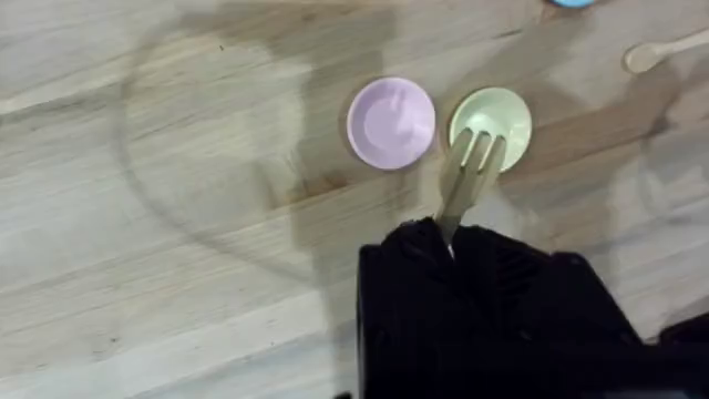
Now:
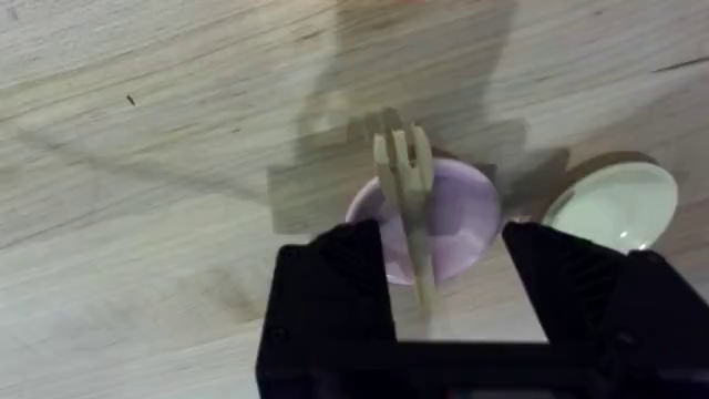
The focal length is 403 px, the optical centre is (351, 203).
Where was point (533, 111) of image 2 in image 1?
[431, 59]
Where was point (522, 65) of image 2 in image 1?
[419, 33]
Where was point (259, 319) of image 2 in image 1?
[280, 208]
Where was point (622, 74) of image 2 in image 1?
[474, 39]
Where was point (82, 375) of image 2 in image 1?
[157, 254]
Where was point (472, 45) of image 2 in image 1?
[391, 22]
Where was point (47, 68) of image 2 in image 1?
[185, 30]
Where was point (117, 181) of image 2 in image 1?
[207, 96]
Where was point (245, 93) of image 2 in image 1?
[278, 46]
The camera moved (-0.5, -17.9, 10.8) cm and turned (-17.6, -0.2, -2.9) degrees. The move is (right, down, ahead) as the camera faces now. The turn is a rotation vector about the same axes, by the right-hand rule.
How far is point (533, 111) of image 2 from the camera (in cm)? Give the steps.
In image 1: (431, 59)
Lens distortion: small
Without the rotation = (431, 59) rotated by (17.6, 0.2, 2.9) degrees = (459, -98)
Disparity in y = -98 - 111 = -209 px
Pixels from centre = -98 - 203 = -301 px
Depth = (focal length · move down - pixels from centre · move ahead) / disparity = (403 · (-17.9) - (-301) · 10.8) / (-209) = (-7213.7 - (-3250.8)) / (-209) = -3962.9 / (-209) = 19.0 cm
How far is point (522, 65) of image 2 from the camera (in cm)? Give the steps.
In image 1: (419, 33)
Lens distortion: small
Without the rotation = (419, 33) rotated by (17.6, 0.2, 2.9) degrees = (449, -136)
Disparity in y = -136 - 65 = -201 px
Pixels from centre = -136 - 203 = -339 px
Depth = (focal length · move down - pixels from centre · move ahead) / disparity = (403 · (-17.9) - (-339) · 10.8) / (-201) = (-7213.7 - (-3661.2)) / (-201) = -3552.5 / (-201) = 17.7 cm
